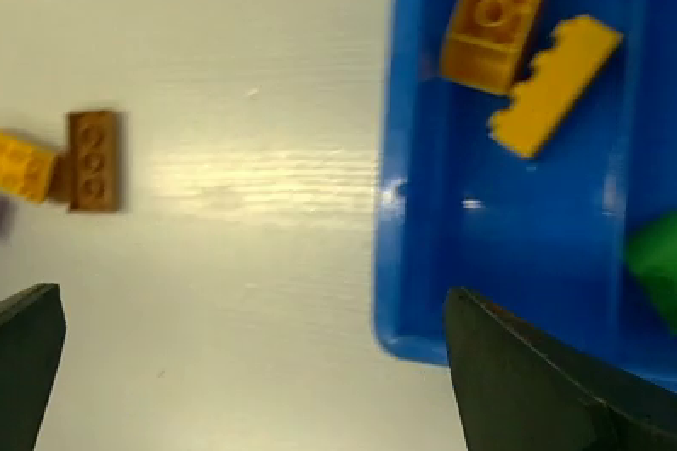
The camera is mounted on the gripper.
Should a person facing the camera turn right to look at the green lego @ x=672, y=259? No.
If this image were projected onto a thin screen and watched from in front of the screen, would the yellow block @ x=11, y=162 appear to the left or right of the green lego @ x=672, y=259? Left.
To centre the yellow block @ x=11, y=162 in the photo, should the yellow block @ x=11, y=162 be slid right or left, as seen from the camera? Right.
